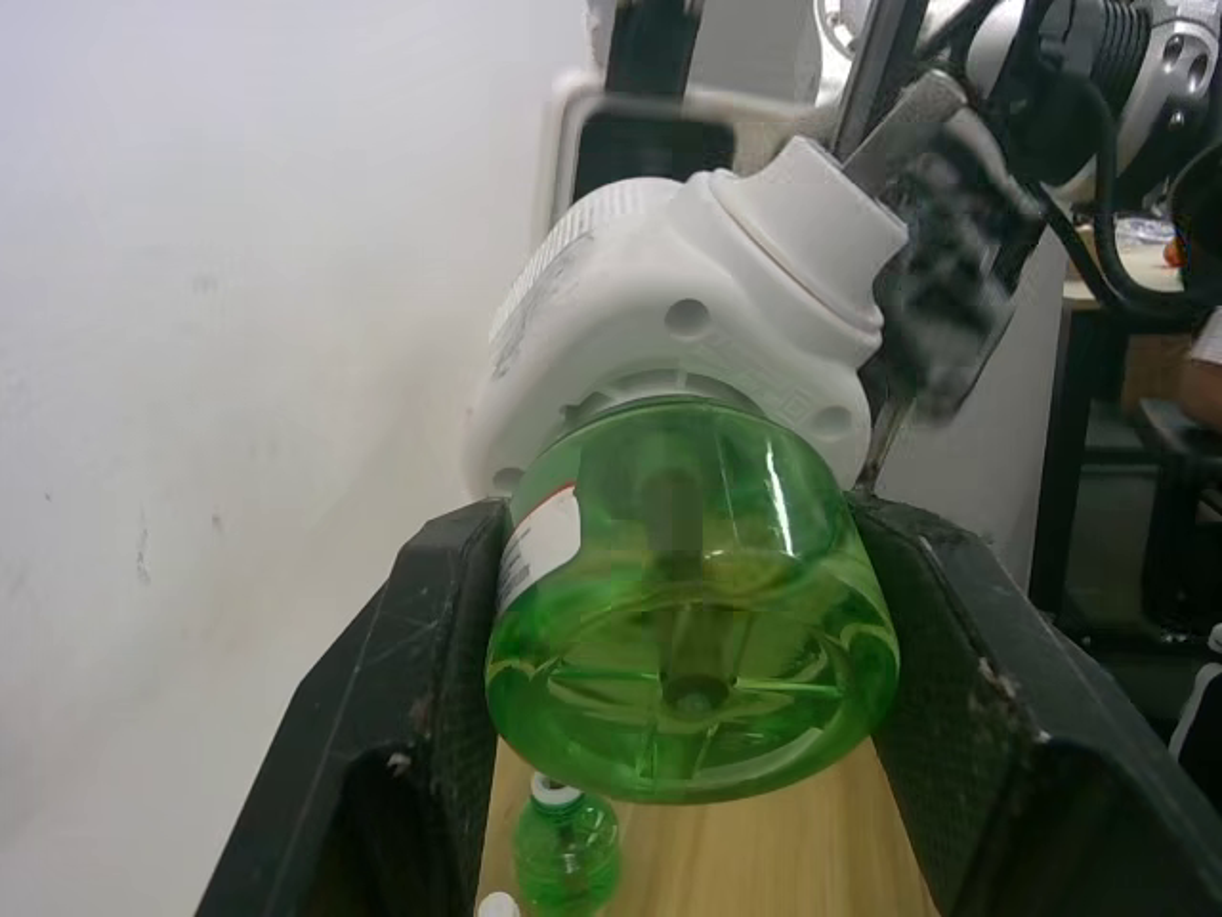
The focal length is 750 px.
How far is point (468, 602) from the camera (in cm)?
7.1
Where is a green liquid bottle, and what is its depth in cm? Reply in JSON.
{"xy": [694, 644], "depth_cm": 7.1}
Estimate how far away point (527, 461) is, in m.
0.10
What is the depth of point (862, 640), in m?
0.07
